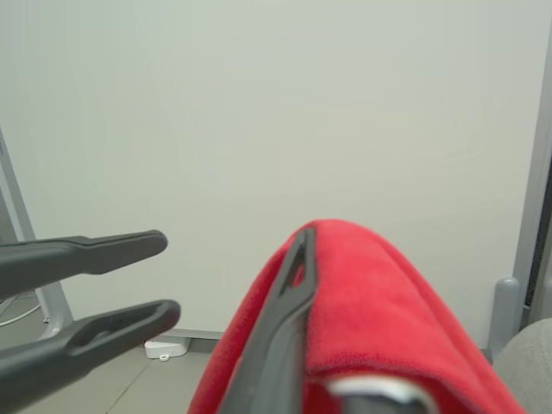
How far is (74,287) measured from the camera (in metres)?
0.89

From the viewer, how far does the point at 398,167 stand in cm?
60.1

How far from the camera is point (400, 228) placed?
63.5 cm

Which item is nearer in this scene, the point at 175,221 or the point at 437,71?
the point at 437,71

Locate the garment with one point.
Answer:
[388,299]

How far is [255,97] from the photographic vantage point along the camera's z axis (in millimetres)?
627

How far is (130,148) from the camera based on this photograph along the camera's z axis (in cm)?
72.4

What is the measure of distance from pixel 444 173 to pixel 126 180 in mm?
584

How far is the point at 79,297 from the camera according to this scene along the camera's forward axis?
89.8 cm

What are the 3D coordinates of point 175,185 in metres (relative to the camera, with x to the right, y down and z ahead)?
(-0.187, -0.039, 0.726)

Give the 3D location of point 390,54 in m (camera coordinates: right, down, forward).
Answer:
(0.170, -0.229, 0.548)

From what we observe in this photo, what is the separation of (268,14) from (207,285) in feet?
1.70

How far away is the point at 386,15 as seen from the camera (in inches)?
20.93

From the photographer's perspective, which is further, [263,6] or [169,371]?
[169,371]

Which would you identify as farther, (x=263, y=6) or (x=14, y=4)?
(x=14, y=4)

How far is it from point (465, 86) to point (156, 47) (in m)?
0.50

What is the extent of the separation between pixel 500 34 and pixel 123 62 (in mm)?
598

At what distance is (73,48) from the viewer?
0.69 meters
